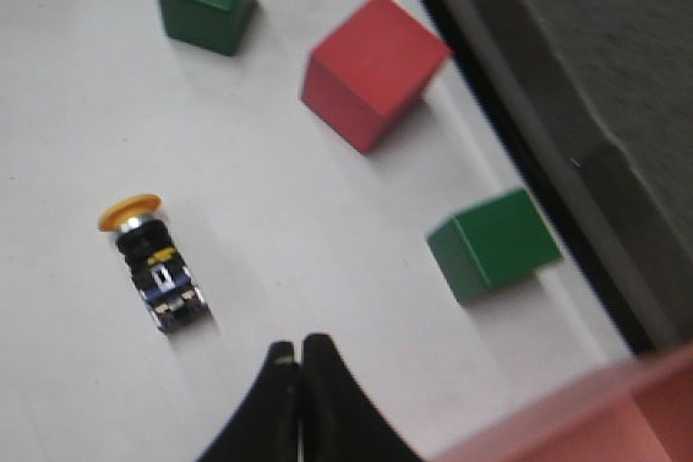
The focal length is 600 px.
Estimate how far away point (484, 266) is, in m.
0.33
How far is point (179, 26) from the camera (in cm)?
38.6
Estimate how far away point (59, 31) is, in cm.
39.5
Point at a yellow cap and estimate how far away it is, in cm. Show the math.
Location: (134, 206)
Edge pixels: (98, 225), (158, 196)
Apparent size = √((158 − 98)² + (225 − 196)²) = 67 px
True size ≈ 3.6 cm
Distance = focal length × true size ÷ apparent size = 600 × 3.6 ÷ 67 = 32.2 cm
